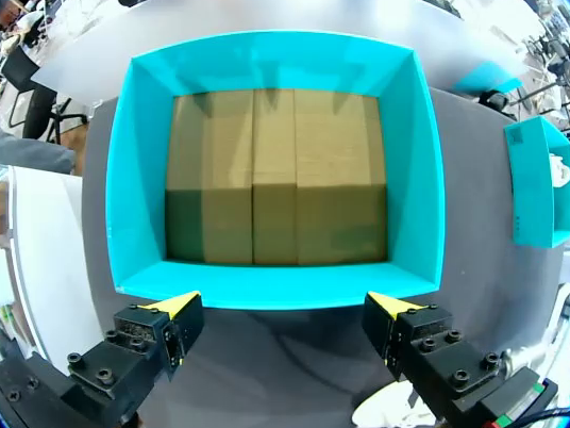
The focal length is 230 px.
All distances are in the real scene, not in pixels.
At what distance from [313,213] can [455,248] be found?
0.982 ft

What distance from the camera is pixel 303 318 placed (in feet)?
1.117

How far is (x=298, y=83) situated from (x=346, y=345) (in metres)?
0.449

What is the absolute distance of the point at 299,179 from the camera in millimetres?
331

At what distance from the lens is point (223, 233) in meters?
0.331

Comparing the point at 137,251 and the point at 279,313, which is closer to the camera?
the point at 137,251

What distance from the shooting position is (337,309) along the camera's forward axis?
0.341m

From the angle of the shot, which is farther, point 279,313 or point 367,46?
point 279,313

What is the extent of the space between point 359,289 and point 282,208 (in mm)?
163

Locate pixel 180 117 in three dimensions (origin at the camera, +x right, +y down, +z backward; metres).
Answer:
(-0.177, -0.162, -0.326)

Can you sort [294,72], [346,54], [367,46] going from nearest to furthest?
[367,46] < [346,54] < [294,72]

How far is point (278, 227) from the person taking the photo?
0.331 metres

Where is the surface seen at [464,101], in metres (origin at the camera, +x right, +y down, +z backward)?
(0.404, -0.250, -0.337)

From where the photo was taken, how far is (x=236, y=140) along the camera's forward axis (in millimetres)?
328

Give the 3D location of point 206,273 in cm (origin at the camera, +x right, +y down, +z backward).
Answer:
(-10.5, 8.0, -28.4)

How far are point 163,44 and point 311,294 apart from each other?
2.533ft

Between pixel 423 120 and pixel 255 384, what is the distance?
1.670ft

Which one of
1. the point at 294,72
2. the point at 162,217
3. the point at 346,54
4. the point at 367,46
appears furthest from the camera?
the point at 162,217

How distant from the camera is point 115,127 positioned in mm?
194

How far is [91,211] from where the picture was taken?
0.332 m

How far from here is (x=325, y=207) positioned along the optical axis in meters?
0.332

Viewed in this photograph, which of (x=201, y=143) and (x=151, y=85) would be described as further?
(x=201, y=143)

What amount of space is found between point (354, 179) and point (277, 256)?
0.544 feet
